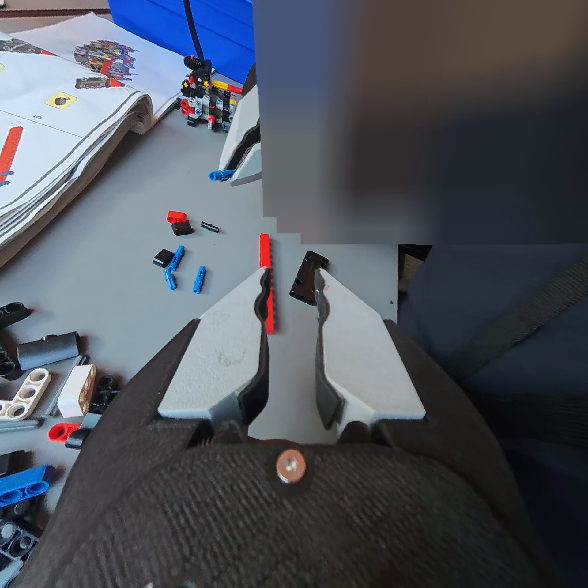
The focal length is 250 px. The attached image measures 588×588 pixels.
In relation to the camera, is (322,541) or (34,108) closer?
(322,541)

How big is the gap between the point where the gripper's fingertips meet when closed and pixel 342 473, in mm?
116

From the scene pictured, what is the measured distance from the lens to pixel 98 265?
0.573ft

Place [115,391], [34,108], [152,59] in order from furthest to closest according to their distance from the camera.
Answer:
[152,59] > [34,108] > [115,391]

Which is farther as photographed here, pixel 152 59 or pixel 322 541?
pixel 152 59

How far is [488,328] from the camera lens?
155 mm

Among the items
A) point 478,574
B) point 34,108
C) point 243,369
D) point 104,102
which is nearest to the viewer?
point 478,574

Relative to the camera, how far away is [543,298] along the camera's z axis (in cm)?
13.3

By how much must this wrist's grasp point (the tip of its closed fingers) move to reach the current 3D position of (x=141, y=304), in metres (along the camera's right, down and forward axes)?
(-0.105, 0.022, 0.017)

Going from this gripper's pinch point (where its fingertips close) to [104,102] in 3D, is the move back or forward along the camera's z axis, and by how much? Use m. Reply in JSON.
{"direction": "forward", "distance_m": 0.080}

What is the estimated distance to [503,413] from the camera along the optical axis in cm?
13.8

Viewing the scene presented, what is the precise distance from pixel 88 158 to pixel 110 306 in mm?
135

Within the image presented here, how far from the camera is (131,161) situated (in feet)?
0.80

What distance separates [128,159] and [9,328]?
186 mm

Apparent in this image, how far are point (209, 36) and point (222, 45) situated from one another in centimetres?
2.3

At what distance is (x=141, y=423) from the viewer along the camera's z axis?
2.39 inches

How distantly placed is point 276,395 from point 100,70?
436mm

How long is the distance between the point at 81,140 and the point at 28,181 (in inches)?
2.18

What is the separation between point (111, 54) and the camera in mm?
344

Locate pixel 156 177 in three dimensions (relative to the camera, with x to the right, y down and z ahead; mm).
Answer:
(-135, -114, 242)

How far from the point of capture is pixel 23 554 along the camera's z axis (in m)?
0.09

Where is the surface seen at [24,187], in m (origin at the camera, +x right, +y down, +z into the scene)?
(-0.190, -0.075, 0.173)

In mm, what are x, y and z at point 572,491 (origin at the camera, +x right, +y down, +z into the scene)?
(125, 89, 111)

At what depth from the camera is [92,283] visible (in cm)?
16.7

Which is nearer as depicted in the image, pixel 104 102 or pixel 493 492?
pixel 493 492

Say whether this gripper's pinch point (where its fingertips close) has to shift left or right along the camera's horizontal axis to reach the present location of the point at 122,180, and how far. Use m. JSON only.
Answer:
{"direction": "left", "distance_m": 0.158}

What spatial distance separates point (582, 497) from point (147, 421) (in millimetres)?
179
